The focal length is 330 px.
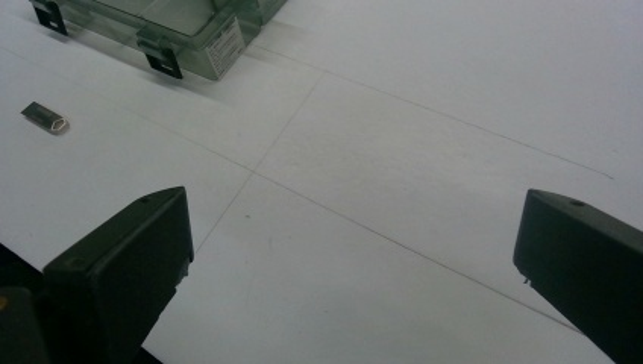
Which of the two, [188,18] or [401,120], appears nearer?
[401,120]

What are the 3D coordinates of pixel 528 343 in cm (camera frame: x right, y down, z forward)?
(10.0, 7.8, 15.7)

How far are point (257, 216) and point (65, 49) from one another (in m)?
0.223

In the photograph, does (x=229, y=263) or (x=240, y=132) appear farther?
(x=240, y=132)

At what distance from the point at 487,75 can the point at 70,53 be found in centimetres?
32.0

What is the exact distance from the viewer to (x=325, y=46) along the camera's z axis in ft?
0.819

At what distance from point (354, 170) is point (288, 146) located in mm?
45

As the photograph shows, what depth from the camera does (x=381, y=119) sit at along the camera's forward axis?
218 millimetres

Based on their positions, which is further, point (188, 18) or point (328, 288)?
point (188, 18)

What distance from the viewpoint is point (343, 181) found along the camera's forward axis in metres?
0.199

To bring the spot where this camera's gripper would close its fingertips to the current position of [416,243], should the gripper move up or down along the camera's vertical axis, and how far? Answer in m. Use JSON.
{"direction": "down", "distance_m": 0.027}

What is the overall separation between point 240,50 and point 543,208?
227 millimetres

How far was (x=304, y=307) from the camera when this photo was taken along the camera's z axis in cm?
16.9

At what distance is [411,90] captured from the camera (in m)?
0.227

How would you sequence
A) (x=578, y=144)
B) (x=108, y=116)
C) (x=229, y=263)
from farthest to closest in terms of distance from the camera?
(x=108, y=116), (x=578, y=144), (x=229, y=263)

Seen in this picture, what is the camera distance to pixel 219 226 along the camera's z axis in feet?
0.624

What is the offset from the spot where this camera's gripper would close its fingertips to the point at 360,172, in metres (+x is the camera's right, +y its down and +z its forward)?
(0.015, -0.012, 0.089)

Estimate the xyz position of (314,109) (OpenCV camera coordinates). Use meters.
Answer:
(-0.004, -0.048, 0.223)

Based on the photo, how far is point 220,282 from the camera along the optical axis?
176 mm

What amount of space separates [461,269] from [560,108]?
5.21 inches

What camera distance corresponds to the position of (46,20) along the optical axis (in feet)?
0.861

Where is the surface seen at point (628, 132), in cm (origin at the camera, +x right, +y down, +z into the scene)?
(19.3, -3.1, 20.5)

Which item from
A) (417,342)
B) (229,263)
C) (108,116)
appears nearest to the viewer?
(417,342)

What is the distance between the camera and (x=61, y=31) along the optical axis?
10.28 inches

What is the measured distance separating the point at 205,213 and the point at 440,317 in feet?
0.461

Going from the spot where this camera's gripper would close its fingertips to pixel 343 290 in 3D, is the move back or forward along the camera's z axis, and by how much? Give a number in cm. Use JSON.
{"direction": "forward", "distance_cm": 5.9}

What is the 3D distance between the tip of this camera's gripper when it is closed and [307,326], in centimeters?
8.6
